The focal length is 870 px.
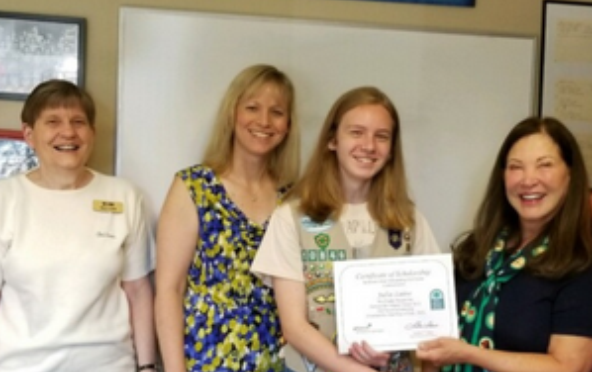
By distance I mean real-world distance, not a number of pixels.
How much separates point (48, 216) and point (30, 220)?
0.14 feet

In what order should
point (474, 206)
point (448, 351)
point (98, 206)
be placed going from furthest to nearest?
point (474, 206)
point (98, 206)
point (448, 351)

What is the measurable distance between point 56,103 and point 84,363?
25.1 inches

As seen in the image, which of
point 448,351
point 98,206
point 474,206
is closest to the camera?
point 448,351

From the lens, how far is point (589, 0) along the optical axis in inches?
107

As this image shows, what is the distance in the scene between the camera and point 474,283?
2.00m

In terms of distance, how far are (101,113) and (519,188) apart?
49.7 inches

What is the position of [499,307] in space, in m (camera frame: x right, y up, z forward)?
(0.45, -0.27, 1.87)

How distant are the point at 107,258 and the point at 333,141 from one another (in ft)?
2.04

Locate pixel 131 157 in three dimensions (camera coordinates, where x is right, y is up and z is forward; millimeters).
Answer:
(-475, 80, 2557)

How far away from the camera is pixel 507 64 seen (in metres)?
2.69

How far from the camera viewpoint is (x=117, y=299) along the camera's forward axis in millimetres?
2193

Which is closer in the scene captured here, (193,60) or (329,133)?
(329,133)

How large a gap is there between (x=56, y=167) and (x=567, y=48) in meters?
1.57

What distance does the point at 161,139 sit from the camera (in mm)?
2569

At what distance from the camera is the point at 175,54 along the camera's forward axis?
8.43ft

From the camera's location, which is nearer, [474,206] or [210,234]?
[210,234]

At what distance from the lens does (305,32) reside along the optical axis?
8.60 feet

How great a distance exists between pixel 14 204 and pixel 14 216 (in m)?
0.03

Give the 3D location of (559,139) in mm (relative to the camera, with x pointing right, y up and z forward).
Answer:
(587, 104, 1919)

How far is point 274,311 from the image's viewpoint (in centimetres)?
216

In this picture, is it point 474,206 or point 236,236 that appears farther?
point 474,206

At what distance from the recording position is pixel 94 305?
6.98ft
